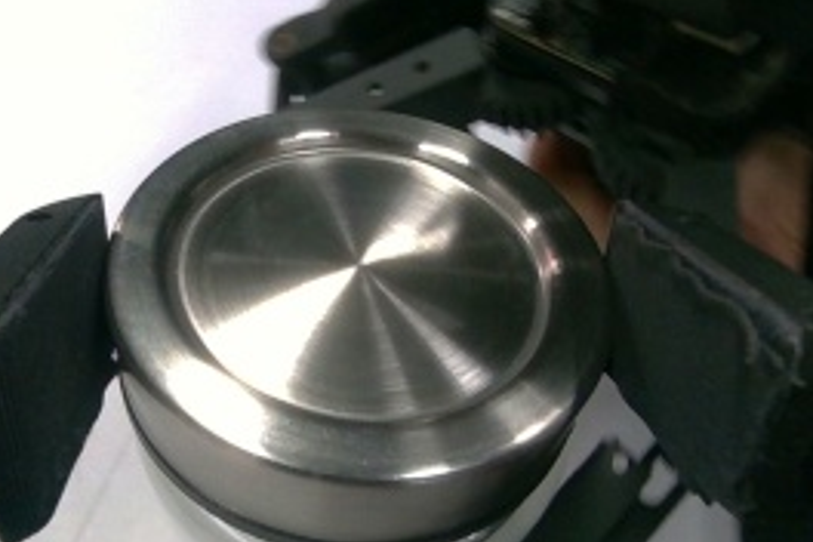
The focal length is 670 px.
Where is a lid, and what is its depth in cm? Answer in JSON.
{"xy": [355, 272], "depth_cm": 9.6}
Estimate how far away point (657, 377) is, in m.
0.091
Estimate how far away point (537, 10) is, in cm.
11.6
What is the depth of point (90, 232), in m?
0.097
